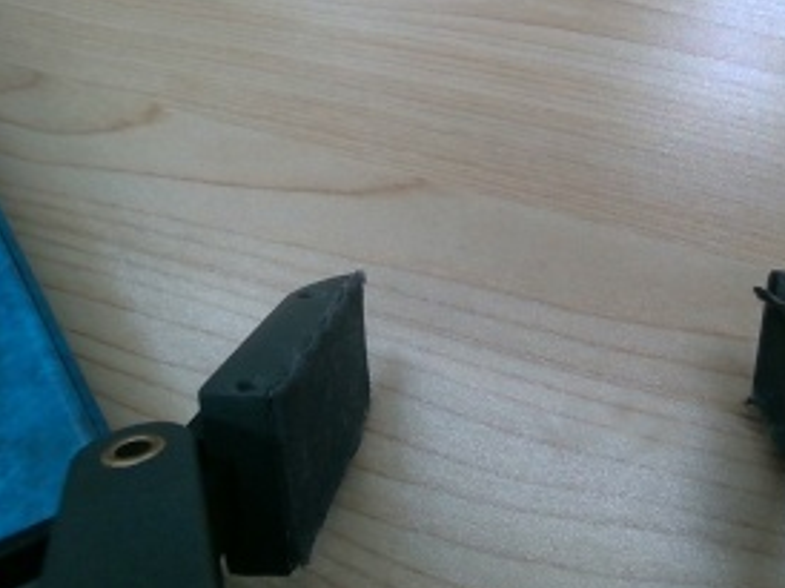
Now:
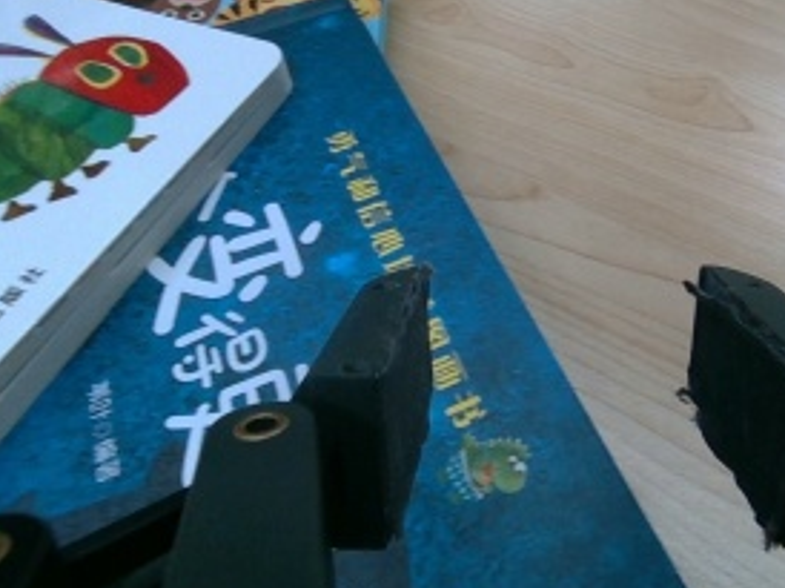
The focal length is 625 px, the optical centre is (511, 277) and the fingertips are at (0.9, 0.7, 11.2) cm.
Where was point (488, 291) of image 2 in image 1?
out of view
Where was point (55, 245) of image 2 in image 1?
out of view
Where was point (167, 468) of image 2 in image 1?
out of view
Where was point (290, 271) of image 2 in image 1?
out of view
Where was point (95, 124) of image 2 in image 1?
out of view
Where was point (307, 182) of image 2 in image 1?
out of view
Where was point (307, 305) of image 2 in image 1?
out of view
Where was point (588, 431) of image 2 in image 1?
[76, 436]
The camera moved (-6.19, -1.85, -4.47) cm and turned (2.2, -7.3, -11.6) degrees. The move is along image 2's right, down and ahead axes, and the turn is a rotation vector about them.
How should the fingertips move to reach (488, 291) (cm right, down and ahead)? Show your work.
In image 1: out of view, so can't triangulate
Estimated depth ≈ 14.3 cm
Right of the camera = (x - centre x) · depth / focal length = (488 - 511) · 14.3 / 625 = -0.5 cm
Down from the camera = (y - centre y) · depth / focal length = (291 - 277) · 14.3 / 625 = 0.3 cm
From the fingertips = (right, down, depth) - fingertips = (-0.5, 0.3, 14.3) - (0.9, 0.7, 11.2) = (-1.4, -0.4, 3.1) cm
Between the fingers? no
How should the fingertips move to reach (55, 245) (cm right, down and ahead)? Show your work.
In image 1: out of view, so can't triangulate
Estimated depth ≈ 13.6 cm
Right of the camera = (x - centre x) · depth / focal length = (55 - 511) · 13.6 / 625 = -9.9 cm
Down from the camera = (y - centre y) · depth / focal length = (245 - 277) · 13.6 / 625 = -0.7 cm
From the fingertips = (right, down, depth) - fingertips = (-9.9, -0.7, 13.6) - (0.9, 0.7, 11.2) = (-10.8, -1.4, 2.4) cm
Between the fingers? no
